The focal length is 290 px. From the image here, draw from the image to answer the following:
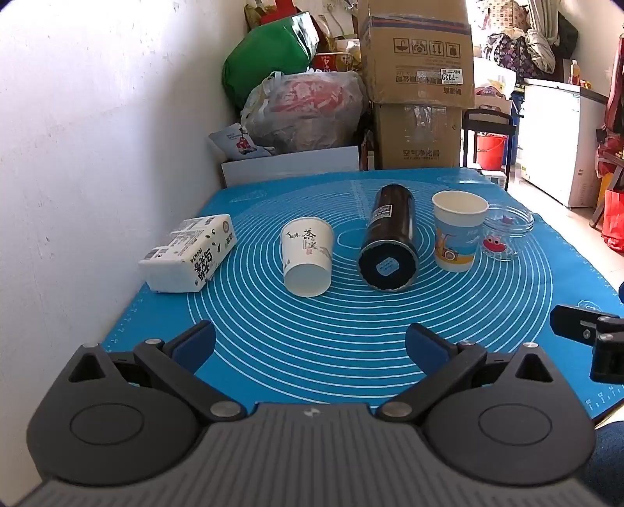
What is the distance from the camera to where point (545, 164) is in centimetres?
155.7

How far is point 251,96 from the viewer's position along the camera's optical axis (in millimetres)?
762

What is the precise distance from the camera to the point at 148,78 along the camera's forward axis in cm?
39.3

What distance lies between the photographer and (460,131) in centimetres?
68.6

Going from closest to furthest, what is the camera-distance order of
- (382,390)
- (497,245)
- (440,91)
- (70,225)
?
(382,390) → (70,225) → (497,245) → (440,91)

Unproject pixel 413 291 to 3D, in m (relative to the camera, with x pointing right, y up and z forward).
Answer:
(0.111, -0.040, 0.311)

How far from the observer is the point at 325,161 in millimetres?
698

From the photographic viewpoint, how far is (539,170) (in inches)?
64.15

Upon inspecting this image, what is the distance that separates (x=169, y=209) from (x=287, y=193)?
0.842ft

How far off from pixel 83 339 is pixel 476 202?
0.498 meters

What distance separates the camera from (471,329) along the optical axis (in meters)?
0.250

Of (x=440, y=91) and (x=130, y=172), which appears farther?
(x=440, y=91)

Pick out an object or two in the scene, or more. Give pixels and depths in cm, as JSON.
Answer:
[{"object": "blue mat", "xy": [312, 342], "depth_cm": 27.0}, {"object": "white tissue pack", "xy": [188, 252], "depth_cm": 33.2}, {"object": "black flask", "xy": [390, 238], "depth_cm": 28.9}]

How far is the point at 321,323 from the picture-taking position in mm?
289

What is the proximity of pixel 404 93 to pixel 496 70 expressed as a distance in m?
0.428

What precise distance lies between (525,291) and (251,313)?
1.053 ft

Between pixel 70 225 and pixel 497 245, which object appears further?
pixel 497 245

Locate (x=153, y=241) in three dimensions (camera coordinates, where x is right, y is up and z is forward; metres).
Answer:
(-0.267, 0.024, 0.435)
